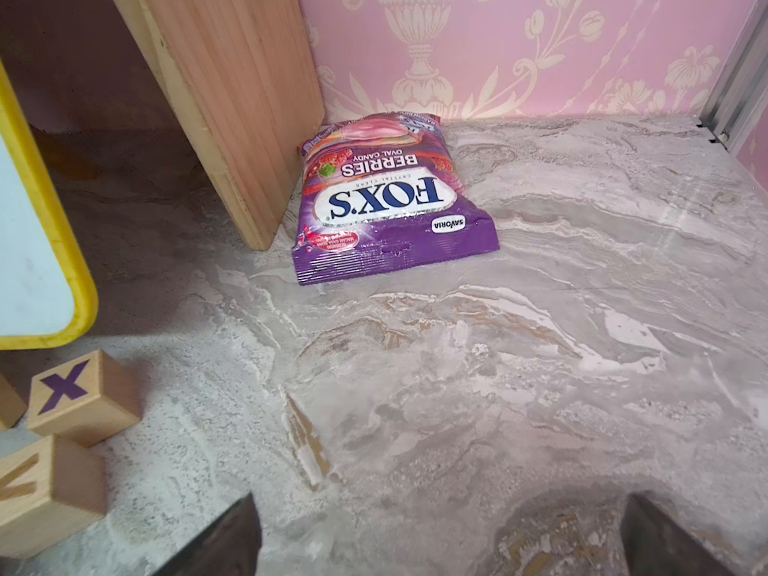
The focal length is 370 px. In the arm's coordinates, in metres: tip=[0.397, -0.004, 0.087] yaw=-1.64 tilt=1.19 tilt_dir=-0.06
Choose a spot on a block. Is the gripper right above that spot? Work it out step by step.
Block: at (35, 495)
Going straight down, the gripper lands at: (440, 570)
Offset right in the image: about -0.158 m
Offset up in the image: about 0.018 m
Image right, in the arm's axes = (cos(yaw), sin(yaw)) = (cos(-1.64), sin(-1.64)) = (-0.069, -0.998)
Image up, in the arm's axes = (-sin(yaw), cos(yaw)) = (0.998, -0.069)
Move = offset right * image right + offset up * image up = -0.158 * (-0.069, -0.998) + 0.018 * (0.998, -0.069) = (0.029, 0.156) m
Goal = tip + move = (0.397, -0.004) + (0.029, 0.156) = (0.426, 0.152) m
Distance to move = sqrt(0.029^2 + 0.156^2) = 0.159 m
Lined up (within 0.02 m)? 0.159 >= 0.02, so no
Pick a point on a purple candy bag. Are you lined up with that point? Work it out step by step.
Purple candy bag: at (385, 210)
Going straight down, the gripper lands at: (440, 570)
Offset right in the image: about -0.036 m
Offset up in the image: about 0.183 m
Image right, in the arm's axes = (cos(yaw), sin(yaw)) = (cos(-1.64), sin(-1.64)) = (-0.069, -0.998)
Image up, in the arm's axes = (-sin(yaw), cos(yaw)) = (0.998, -0.069)
Move = offset right * image right + offset up * image up = -0.036 * (-0.069, -0.998) + 0.183 * (0.998, -0.069) = (0.185, 0.023) m
Goal = tip + move = (0.397, -0.004) + (0.185, 0.023) = (0.582, 0.019) m
Distance to move = sqrt(0.185^2 + 0.023^2) = 0.186 m
Lined up (within 0.02 m)? 0.186 >= 0.02, so no
